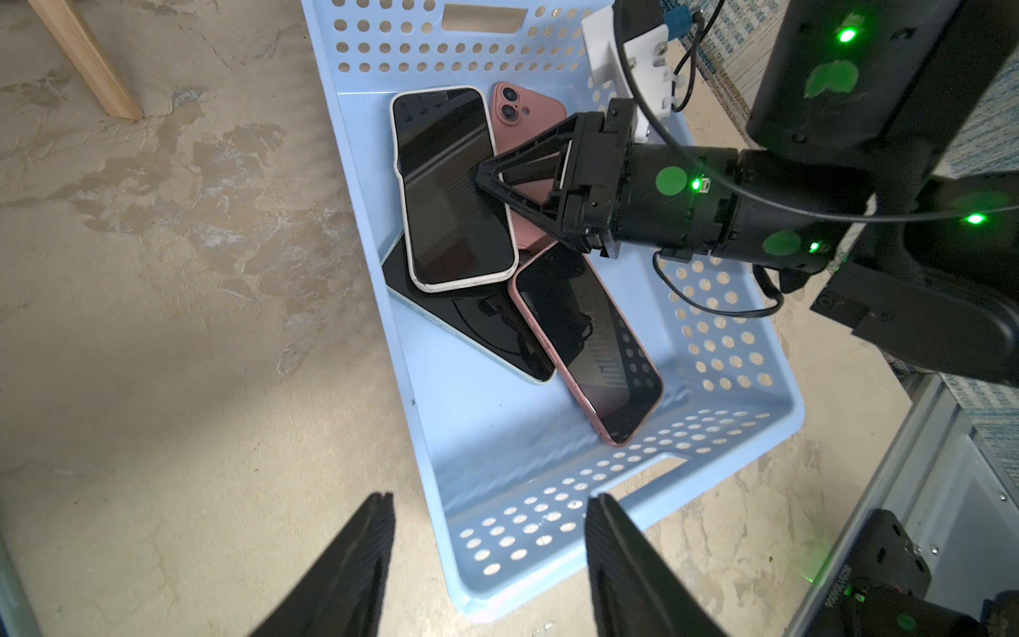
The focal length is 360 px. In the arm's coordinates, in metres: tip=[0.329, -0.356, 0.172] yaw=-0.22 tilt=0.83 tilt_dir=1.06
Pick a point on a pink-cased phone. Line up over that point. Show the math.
Pink-cased phone: pixel (535, 111)
Where the gripper would land: (423, 467)
Error right in the image ≈ 0.078 m
Error up in the image ≈ 0.271 m
Image right, in the arm's axes = (cos(yaw), sin(yaw)) = (cos(-0.22), sin(-0.22)) = (0.976, -0.218)
Image up, in the arm's axes = (-sin(yaw), cos(yaw)) = (0.218, 0.976)
Move = error right × image right + error up × image up = 0.078 × (0.976, -0.218) + 0.271 × (0.218, 0.976) = (0.135, 0.247) m
New position = tip + move = (0.329, -0.356) + (0.135, 0.247) = (0.464, -0.109) m
Length of the move = √(0.135² + 0.247²) = 0.281 m
Lined up already (within 0.02 m)? 0.281 ≥ 0.02, so no
